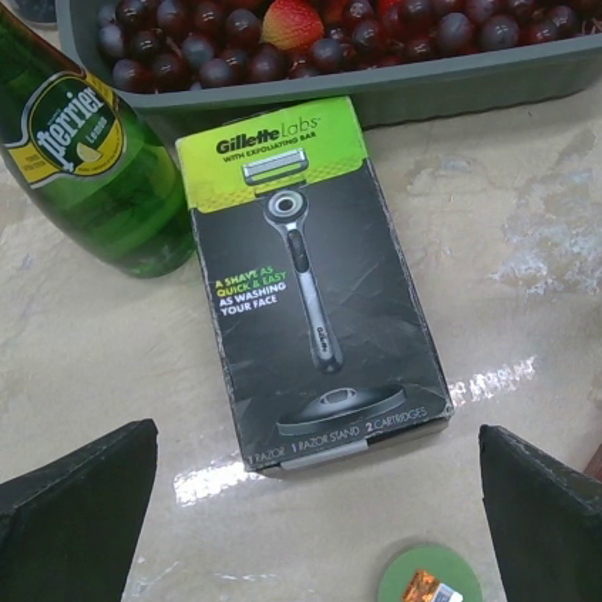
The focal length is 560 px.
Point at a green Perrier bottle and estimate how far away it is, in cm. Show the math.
Position in the image: (67, 143)
Edge pixels: (5, 164), (98, 80)
Apparent span = √((98 − 5)² + (164 − 80)²) = 125 px
Actual span ≈ 5.3 cm
Distance = focal length × actual span ÷ apparent span = 560 × 5.3 ÷ 125 = 23.7 cm
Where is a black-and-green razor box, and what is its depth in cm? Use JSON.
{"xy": [302, 286], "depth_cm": 26.9}
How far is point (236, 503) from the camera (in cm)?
29.5
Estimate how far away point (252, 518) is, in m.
0.292
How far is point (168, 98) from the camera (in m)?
0.291
